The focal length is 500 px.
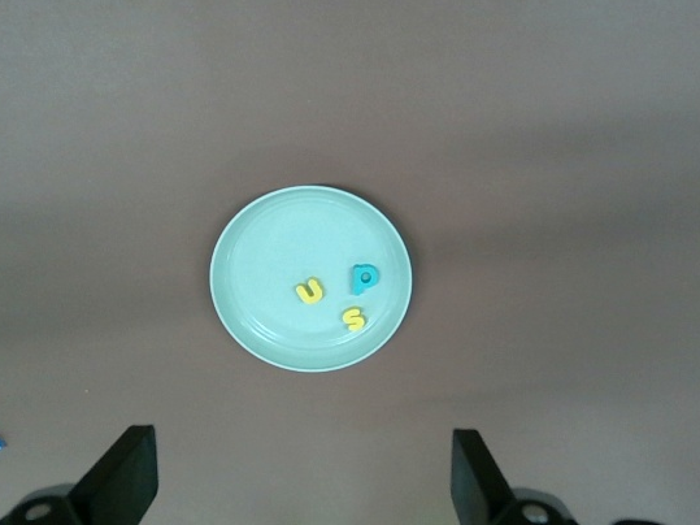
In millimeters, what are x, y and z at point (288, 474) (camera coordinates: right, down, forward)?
(-75, 259, 612)

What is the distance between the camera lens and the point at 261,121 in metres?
0.460

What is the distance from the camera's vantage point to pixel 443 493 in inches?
24.63

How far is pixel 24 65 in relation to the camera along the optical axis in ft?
1.438

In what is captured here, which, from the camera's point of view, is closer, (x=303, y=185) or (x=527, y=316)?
(x=303, y=185)

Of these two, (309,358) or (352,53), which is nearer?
(352,53)

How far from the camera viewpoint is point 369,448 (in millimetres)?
598

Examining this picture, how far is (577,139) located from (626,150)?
5.0 cm

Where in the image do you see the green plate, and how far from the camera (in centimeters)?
(264, 281), 51.3 centimeters

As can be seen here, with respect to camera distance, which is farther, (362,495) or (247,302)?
(362,495)

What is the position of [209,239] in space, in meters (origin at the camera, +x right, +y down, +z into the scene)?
(-0.140, -0.023, 0.500)

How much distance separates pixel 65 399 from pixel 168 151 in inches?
12.58

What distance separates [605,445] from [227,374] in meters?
0.452

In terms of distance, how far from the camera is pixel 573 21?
0.434 metres

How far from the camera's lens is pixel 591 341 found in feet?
1.801

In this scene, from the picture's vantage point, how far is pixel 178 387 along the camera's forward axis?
564 millimetres

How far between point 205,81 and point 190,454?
1.395 feet

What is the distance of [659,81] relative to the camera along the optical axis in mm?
453
